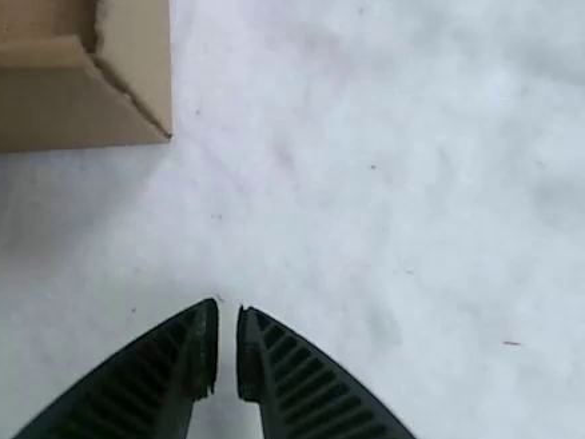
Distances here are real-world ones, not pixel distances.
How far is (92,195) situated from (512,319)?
0.368 ft

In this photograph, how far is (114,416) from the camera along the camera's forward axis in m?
0.097

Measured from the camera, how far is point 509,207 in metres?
0.154

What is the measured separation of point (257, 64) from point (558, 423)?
0.384 ft

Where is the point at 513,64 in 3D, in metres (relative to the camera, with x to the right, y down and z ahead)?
(0.056, -0.039, 0.160)

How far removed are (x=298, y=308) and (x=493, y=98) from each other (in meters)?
0.073

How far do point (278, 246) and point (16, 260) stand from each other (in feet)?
0.233

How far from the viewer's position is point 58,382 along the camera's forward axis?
0.502 ft

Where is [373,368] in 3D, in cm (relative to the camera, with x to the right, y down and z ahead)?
(2.0, 3.7, 14.9)

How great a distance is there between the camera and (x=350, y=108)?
160 mm

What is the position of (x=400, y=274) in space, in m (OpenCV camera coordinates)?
(0.027, 0.014, 0.153)

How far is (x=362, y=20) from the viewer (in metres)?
0.162

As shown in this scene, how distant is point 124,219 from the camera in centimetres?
15.8

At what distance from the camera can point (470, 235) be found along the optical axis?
0.503ft

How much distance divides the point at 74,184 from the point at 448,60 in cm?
10.3

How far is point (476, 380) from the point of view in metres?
0.148

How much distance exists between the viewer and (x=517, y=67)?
160 millimetres

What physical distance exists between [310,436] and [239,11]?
0.115 m
